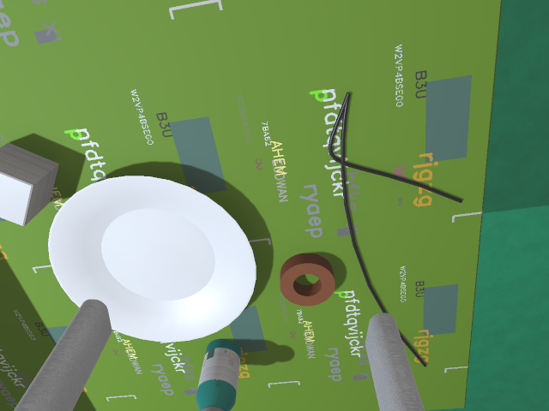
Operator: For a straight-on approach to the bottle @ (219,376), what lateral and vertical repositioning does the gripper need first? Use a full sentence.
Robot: To center the bottle @ (219,376) on the tool axis, the gripper moves 2 inches to the left and 12 inches down.
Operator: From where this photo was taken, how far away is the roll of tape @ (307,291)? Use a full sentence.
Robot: The distance between the lens and the roll of tape @ (307,291) is 19 inches.
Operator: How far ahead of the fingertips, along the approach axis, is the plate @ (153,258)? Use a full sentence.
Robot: To be level with the plate @ (153,258), the gripper must still advance 11 inches.
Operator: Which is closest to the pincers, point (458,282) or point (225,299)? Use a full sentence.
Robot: Checking point (458,282) against point (225,299), the one nearer my gripper is point (225,299).
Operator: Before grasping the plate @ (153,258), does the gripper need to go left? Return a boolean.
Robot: true
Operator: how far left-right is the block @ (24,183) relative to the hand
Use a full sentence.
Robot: The side offset from the fingertips to the block @ (24,183) works out to 9 inches to the left.
